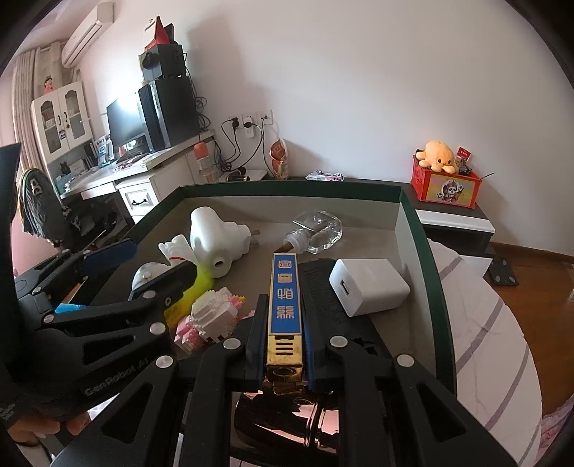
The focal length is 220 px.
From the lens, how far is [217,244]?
179 millimetres

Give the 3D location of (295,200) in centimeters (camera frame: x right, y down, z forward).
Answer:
(1.4, -4.9, 23.6)

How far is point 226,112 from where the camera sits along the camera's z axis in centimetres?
103.5

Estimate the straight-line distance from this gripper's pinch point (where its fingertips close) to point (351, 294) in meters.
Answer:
0.045

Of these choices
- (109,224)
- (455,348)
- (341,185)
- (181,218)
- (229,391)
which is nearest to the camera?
(229,391)

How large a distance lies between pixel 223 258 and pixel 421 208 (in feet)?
2.966

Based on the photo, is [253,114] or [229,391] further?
[253,114]

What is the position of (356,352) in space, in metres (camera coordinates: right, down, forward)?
(0.026, 0.038, 0.070)

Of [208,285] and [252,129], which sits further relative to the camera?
[252,129]

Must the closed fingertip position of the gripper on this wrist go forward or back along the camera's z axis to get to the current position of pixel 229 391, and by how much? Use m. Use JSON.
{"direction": "back", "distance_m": 0.069}

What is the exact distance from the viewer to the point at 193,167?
100.2 centimetres

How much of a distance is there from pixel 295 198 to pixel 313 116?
36.59 inches

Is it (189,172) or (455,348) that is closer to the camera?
(455,348)

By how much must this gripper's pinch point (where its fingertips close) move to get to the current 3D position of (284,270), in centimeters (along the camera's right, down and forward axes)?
(0.0, -2.3, -0.5)

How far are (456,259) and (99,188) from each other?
1437 millimetres

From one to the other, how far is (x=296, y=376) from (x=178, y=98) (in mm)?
1216

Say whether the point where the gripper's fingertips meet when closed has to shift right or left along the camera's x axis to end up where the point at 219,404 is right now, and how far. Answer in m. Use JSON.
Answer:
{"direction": "left", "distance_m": 0.019}

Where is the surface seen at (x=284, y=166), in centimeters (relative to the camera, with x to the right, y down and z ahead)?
(0.8, -40.7, 107.7)

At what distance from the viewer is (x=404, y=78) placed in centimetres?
68.2

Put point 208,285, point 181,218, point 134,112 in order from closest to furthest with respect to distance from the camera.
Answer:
point 208,285, point 181,218, point 134,112

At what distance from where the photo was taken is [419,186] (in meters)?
0.862

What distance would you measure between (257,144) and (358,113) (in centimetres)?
55.4

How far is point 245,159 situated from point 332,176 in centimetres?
49.5

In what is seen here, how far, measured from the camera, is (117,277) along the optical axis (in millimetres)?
179

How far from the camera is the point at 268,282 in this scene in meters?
0.191

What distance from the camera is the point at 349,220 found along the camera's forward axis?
0.755 ft

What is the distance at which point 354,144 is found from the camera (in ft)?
3.214
